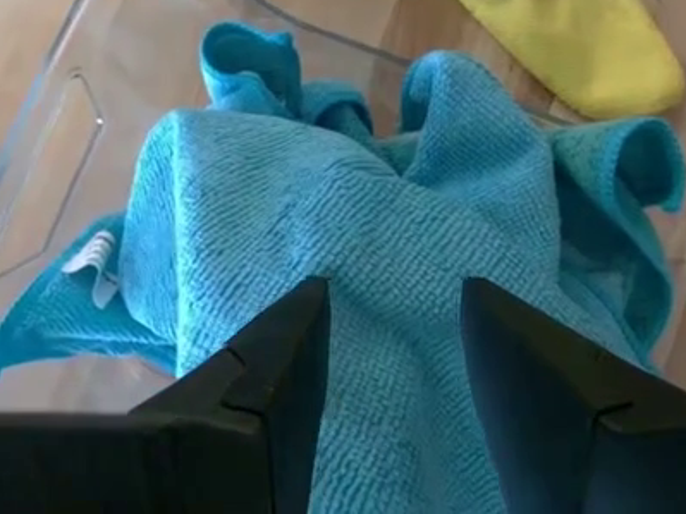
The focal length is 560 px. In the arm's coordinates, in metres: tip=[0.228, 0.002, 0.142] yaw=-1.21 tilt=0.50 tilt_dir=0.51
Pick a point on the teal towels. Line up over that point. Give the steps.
Teal towels: at (365, 205)
Spot straight below the gripper: (402, 304)
Gap right in the picture ≈ -0.008 m
Gap up in the picture ≈ 0.024 m
Picture right, in the arm's axes = (cos(yaw), sin(yaw)) = (cos(-1.21), sin(-1.21)) = (0.353, -0.936)
Picture up, in the arm's axes = (-sin(yaw), cos(yaw)) = (0.936, 0.353)
Move = gap right × picture right + gap up × picture up = -0.008 × (0.353, -0.936) + 0.024 × (0.936, 0.353) = (0.020, 0.016) m
Target = tip + move = (0.228, 0.002) + (0.020, 0.016) = (0.248, 0.018) m
Distance to move = √(0.020² + 0.016²) = 0.026 m
Lined up before the move (within 0.02 m)? 0.026 ≥ 0.02, so no
